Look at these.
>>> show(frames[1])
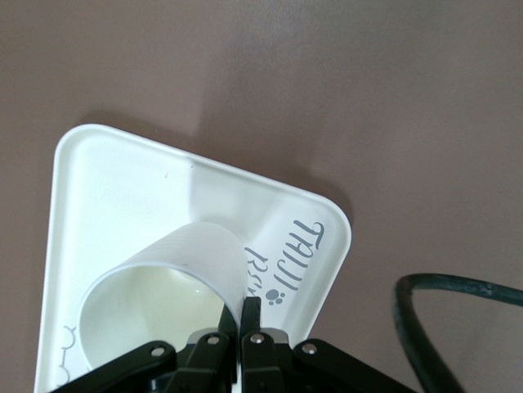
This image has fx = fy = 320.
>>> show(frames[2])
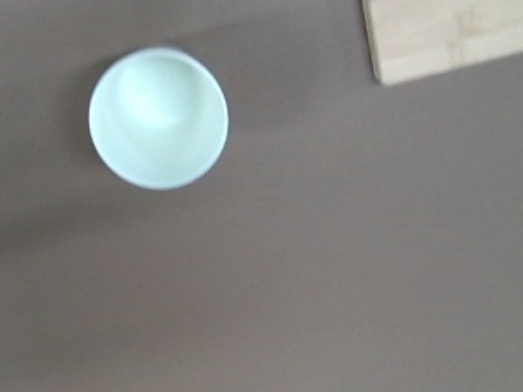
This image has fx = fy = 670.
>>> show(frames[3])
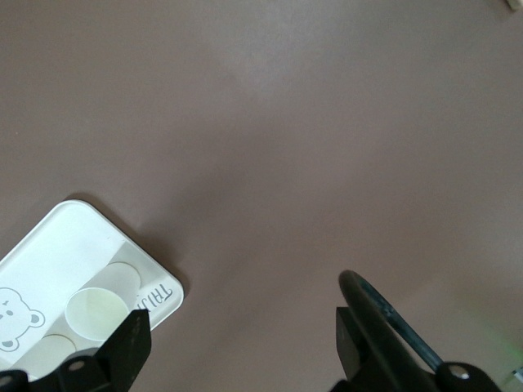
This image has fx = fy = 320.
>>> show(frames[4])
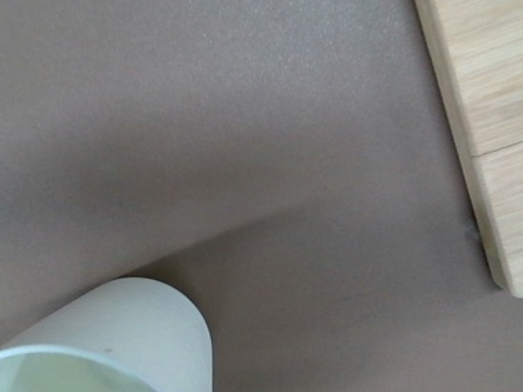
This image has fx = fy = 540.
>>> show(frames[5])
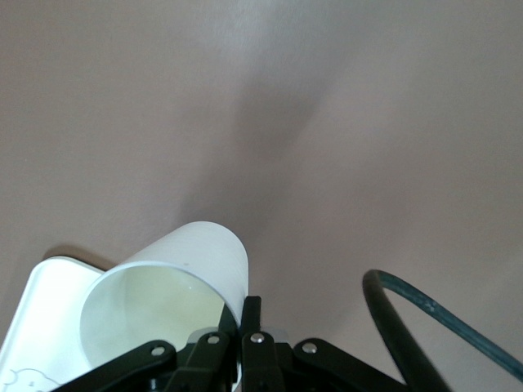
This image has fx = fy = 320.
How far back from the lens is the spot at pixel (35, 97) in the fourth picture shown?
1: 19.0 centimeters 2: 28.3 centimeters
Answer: 1
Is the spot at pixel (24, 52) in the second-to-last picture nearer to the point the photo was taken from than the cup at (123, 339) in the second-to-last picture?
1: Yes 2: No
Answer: 2
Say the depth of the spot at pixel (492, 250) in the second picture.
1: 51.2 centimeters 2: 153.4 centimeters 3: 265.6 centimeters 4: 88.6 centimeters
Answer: 1
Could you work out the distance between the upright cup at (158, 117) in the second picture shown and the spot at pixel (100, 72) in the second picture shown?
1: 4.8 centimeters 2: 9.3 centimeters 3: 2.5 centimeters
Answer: 1
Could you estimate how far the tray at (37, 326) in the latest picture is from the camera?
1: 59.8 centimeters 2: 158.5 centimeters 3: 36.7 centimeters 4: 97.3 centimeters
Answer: 3
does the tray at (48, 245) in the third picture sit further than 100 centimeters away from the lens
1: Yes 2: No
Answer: 2
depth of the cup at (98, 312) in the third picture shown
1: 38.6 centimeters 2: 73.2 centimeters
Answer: 1
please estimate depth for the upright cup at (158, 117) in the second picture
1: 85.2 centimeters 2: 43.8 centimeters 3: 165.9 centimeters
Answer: 2
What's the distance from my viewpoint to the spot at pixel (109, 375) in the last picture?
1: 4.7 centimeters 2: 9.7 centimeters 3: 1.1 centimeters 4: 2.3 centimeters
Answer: 2
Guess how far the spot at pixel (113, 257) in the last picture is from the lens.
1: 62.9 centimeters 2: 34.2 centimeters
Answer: 2
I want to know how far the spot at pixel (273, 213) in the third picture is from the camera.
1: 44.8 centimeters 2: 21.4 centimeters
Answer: 1
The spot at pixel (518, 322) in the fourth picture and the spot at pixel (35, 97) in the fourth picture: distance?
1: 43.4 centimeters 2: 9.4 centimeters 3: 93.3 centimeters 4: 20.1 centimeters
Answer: 4
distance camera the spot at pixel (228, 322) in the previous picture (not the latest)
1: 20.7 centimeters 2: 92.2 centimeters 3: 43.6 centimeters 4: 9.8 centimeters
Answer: 1
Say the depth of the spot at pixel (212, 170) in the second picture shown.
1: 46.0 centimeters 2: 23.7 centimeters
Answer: 1
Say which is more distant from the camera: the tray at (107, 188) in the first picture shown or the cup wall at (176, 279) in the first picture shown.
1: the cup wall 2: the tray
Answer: 2
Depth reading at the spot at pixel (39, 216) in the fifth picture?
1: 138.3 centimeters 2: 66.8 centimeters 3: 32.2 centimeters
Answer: 3
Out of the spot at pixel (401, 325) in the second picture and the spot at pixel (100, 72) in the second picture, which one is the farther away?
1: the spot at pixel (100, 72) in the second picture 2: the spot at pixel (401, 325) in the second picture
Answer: 2
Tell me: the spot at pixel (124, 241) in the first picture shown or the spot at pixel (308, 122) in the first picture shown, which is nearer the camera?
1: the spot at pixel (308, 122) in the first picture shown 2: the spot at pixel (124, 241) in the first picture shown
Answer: 1
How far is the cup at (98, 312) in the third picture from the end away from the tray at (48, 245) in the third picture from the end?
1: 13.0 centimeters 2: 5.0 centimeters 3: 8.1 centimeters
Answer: 1
